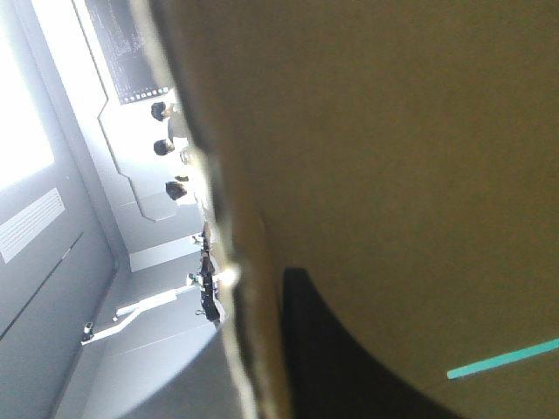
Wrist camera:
Prompt: which one closer to camera, the surface at <51, 230> or the surface at <118, 31>?
Response: Closer: the surface at <51, 230>

Prompt: What distance is the surface at <317, 355> from the camera at?
Response: Its depth is about 0.08 meters.

Prompt: Where along the depth axis is the surface at <238, 327>, counting from the camera?
Response: That's 0.09 meters.

Prompt: Of the two, the surface at <106, 62> and the surface at <58, 271>, which is closest to the camera?
Response: The surface at <58, 271> is closer.

Prompt: For this image, determine the depth of the surface at <48, 230>.
Response: 2.47 meters or so.

Prompt: What is the true 3D distance from the surface at <317, 355> to the surface at <51, 230>?
Response: Estimated: 2.74 meters.

Prompt: How far is the surface at <48, 230> located from the surface at <118, 31>?
Response: 1.51 meters or so.

